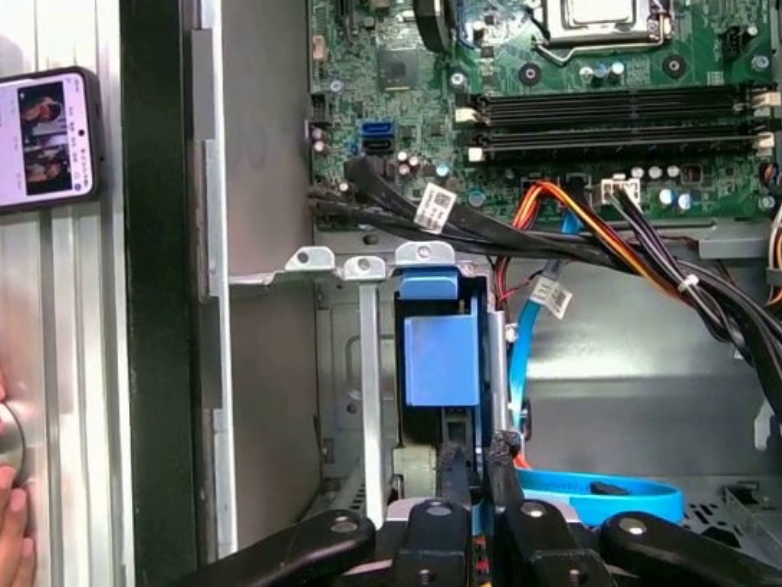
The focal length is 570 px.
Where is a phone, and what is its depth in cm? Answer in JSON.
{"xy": [39, 118], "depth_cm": 33.1}
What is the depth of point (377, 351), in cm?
17.0
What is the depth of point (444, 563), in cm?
9.2
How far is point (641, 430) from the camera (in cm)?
31.2
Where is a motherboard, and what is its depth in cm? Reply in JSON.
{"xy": [505, 43], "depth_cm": 30.3}
